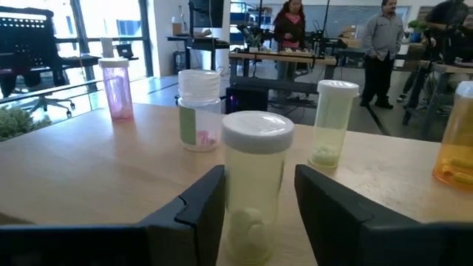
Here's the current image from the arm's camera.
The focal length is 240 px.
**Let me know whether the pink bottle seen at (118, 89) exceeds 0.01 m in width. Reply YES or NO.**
YES

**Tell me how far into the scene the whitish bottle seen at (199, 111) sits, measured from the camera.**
Around 18 cm.

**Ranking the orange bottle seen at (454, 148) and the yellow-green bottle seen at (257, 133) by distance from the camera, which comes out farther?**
It's the orange bottle.

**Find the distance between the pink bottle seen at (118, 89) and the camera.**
Roughly 24 cm from the viewpoint.

